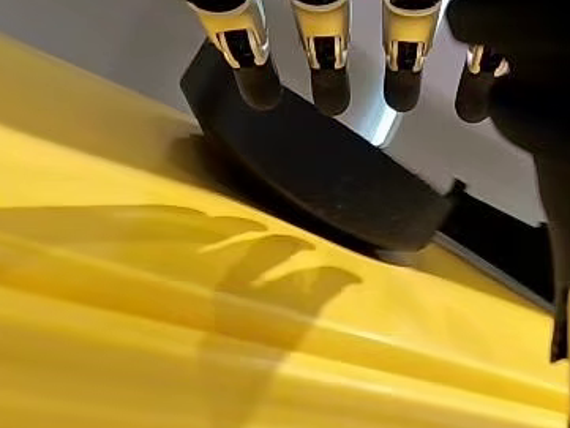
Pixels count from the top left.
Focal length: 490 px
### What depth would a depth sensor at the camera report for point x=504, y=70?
0.176 metres

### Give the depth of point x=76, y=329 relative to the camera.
0.081 metres

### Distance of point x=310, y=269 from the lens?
0.138 metres

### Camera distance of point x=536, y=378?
0.127 metres

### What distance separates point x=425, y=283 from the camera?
0.193 metres

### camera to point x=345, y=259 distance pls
0.173 metres

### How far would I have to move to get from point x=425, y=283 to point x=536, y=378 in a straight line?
0.070 metres

